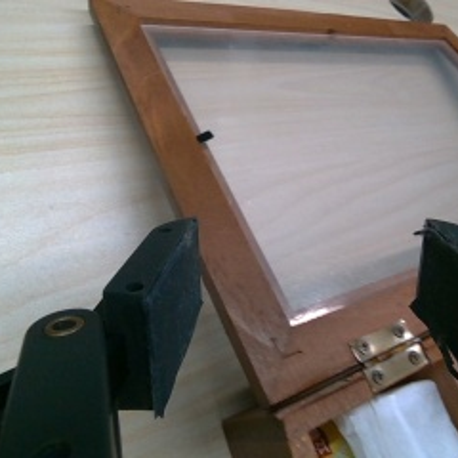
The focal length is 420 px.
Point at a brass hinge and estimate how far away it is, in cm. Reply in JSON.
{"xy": [388, 350], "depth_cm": 13.0}
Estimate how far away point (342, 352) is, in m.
0.125
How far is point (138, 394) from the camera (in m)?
0.073
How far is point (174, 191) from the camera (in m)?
0.141
